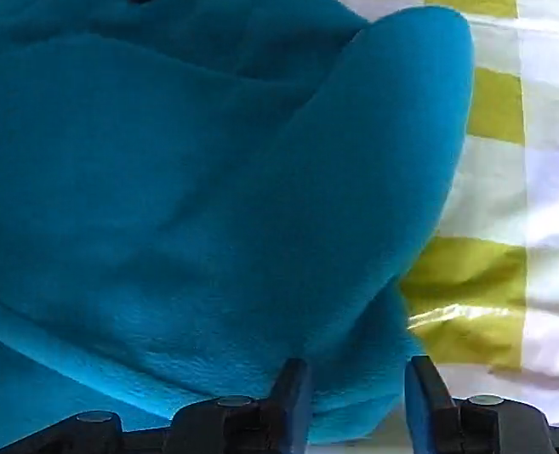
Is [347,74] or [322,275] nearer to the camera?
[322,275]

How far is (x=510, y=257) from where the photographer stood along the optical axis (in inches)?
8.85

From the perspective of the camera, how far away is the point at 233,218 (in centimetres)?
22.4

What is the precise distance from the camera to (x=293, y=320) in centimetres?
19.7

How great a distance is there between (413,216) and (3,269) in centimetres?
15.5

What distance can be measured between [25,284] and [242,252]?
0.281 feet

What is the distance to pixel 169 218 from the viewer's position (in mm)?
232

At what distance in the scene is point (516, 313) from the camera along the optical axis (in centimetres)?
21.2

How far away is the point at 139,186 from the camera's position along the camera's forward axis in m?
0.246

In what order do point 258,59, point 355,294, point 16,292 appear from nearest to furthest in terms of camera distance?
point 355,294
point 16,292
point 258,59

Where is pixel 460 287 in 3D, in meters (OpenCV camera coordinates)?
(0.064, 0.022, 0.219)

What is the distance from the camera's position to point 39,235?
0.789ft

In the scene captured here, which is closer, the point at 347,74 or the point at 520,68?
the point at 347,74

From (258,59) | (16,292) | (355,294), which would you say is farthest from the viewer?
(258,59)

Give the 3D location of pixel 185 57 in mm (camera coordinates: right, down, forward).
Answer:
(-44, -78, 286)

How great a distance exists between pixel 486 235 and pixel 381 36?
0.087 m

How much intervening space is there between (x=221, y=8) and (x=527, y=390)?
217mm

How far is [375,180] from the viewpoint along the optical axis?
21.4 centimetres

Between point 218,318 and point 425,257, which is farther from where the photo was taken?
point 425,257

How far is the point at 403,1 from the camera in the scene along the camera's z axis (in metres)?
0.347

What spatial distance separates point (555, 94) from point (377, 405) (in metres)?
0.189

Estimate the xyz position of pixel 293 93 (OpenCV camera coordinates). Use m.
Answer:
(0.006, -0.056, 0.263)

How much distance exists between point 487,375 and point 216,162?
128 millimetres
